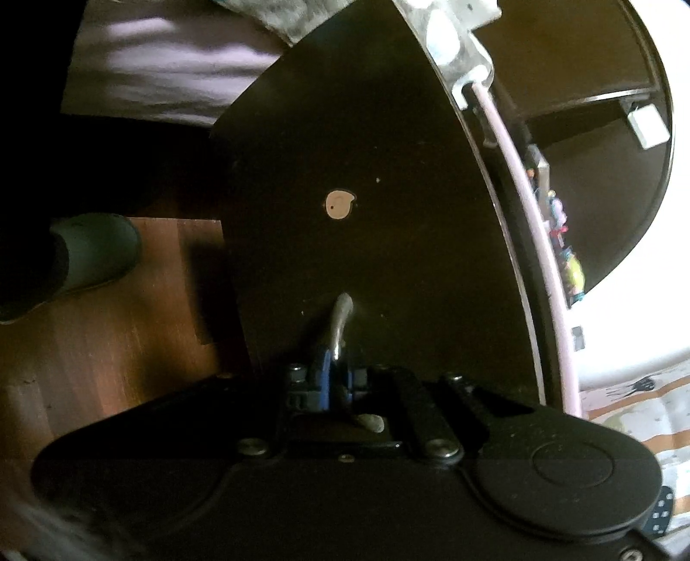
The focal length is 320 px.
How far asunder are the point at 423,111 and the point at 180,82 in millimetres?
236

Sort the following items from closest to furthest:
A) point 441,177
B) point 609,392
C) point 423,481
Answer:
point 423,481 → point 441,177 → point 609,392

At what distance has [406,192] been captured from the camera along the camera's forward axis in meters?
0.138

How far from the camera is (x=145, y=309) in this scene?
16.28 inches

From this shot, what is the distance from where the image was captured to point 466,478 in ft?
0.157

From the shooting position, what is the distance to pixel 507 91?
17.21 inches

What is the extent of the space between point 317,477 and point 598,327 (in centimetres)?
74.6

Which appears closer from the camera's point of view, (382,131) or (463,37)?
(382,131)

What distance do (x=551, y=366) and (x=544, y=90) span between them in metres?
0.459

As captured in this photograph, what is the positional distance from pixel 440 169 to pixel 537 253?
0.221 m

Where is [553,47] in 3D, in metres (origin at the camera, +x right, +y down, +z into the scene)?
(0.394, -0.446, 0.392)

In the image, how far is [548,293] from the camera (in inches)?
11.00

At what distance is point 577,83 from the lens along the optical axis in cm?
38.0

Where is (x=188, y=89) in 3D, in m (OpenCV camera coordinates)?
(-0.151, -0.181, 0.237)

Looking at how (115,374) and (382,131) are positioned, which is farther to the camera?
(115,374)

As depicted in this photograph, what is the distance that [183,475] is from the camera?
0.046m

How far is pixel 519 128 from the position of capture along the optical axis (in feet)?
1.521

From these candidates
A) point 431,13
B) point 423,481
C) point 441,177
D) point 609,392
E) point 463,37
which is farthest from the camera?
point 609,392

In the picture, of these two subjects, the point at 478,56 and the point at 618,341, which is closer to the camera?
the point at 478,56

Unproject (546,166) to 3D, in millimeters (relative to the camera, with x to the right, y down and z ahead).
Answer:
(324, -186, 426)

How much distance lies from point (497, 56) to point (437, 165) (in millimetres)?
540

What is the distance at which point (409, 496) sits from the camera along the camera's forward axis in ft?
0.147

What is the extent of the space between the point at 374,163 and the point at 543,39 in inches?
23.92
